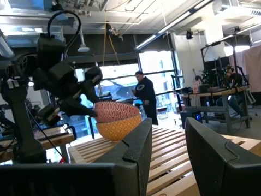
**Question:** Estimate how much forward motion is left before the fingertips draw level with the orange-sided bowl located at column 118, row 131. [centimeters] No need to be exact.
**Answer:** 28 centimeters more.

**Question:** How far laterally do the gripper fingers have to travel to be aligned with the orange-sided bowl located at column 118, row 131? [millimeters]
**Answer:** 102 millimeters to the left or so.

